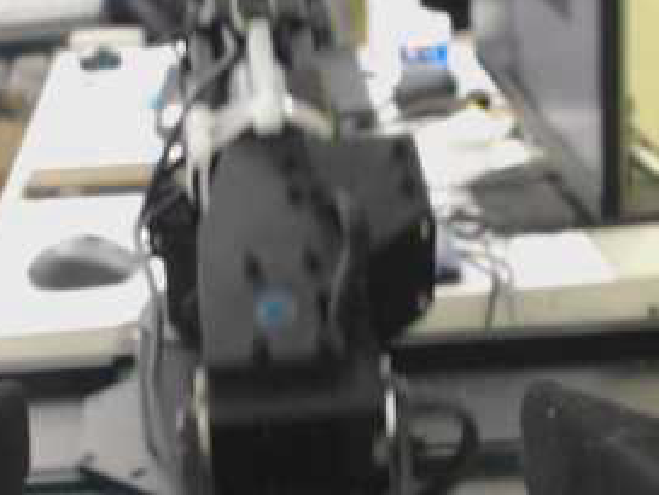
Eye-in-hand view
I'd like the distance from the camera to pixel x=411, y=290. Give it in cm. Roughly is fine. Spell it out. Forty-eight centimetres.
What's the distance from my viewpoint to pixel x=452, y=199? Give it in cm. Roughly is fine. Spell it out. One hundred thirty-three centimetres.
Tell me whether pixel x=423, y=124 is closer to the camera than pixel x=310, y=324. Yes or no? No.
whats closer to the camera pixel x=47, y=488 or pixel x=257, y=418 Pixel x=257, y=418.
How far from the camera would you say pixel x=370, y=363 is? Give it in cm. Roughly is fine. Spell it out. Forty-three centimetres.
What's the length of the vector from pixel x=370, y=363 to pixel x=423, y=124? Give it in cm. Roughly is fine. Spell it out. One hundred sixteen centimetres.
